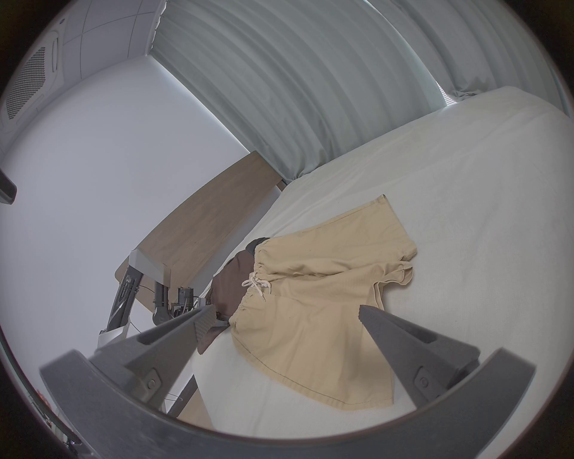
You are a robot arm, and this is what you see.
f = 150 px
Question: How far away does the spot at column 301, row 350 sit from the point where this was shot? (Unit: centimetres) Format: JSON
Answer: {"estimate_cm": 23.2}

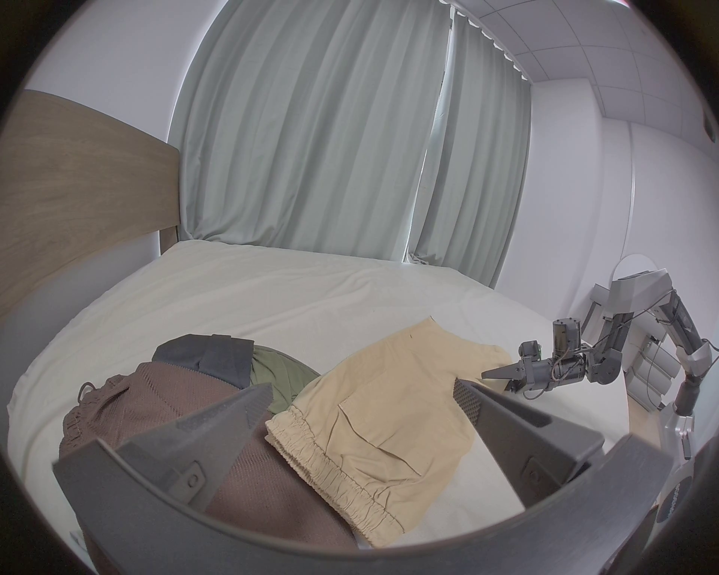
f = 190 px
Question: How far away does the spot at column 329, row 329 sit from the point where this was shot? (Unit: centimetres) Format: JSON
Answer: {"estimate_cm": 41.1}

